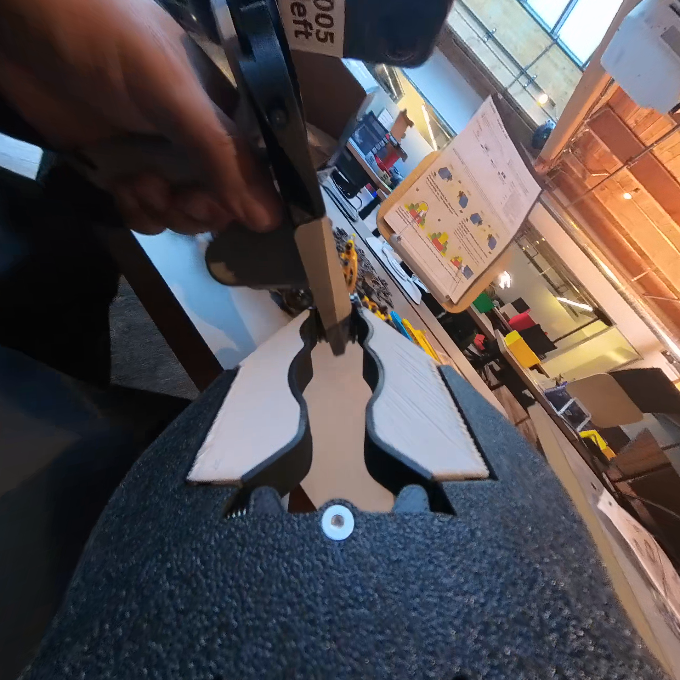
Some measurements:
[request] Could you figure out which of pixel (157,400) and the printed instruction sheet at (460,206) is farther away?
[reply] For pixel (157,400) versus the printed instruction sheet at (460,206), the deeper object is the printed instruction sheet at (460,206).
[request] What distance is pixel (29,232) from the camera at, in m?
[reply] Pixel (29,232) has a depth from the camera of 0.22 metres.
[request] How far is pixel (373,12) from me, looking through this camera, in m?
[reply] The camera sees pixel (373,12) at a depth of 0.13 metres.
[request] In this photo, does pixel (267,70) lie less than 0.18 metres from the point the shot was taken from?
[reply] yes
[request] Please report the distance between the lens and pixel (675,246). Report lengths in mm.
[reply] The range from the camera to pixel (675,246) is 4375 millimetres.
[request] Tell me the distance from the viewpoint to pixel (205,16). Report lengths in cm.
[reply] From the lens, pixel (205,16) is about 13 centimetres away.
